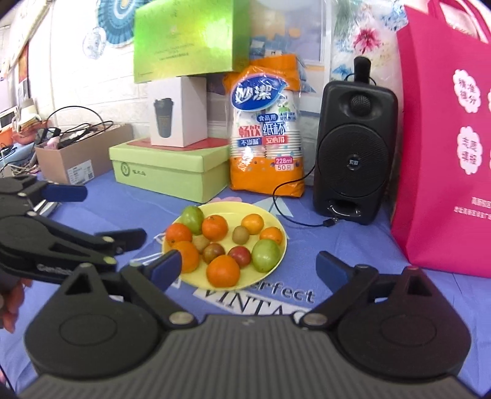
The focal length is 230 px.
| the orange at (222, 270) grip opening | 42 mm |
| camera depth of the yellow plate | 411 mm |
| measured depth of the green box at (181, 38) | 373 mm |
